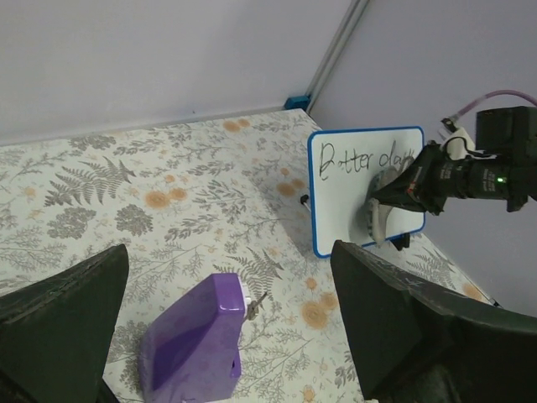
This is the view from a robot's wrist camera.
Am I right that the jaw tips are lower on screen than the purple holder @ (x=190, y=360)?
No
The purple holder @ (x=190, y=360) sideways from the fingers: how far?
Left by 4.0cm
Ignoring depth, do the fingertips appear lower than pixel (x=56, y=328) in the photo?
No
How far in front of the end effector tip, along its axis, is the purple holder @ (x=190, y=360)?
Around 2.3cm
